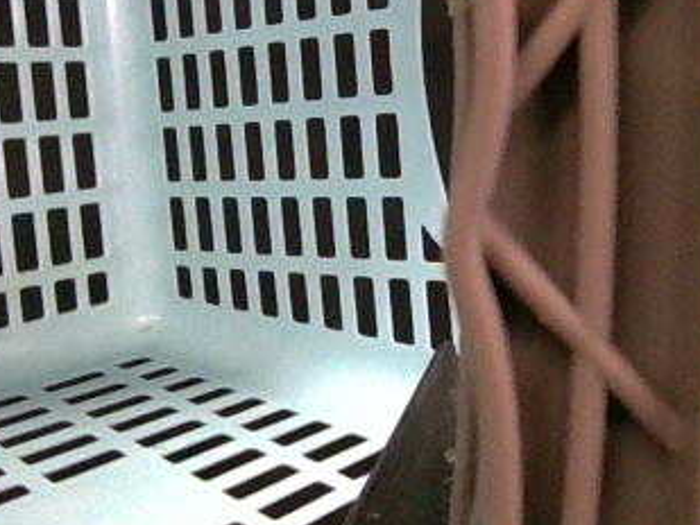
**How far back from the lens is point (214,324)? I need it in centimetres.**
Close to 32.7 centimetres.

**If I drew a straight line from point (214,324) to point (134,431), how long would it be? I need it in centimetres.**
Roughly 5.7 centimetres.

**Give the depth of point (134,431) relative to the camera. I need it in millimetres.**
281 millimetres, roughly.

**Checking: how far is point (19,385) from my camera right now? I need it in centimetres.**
Approximately 30.8 centimetres.

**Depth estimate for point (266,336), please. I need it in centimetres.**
Somewhere near 31.6 centimetres.

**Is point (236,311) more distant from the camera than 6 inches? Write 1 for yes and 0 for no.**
1

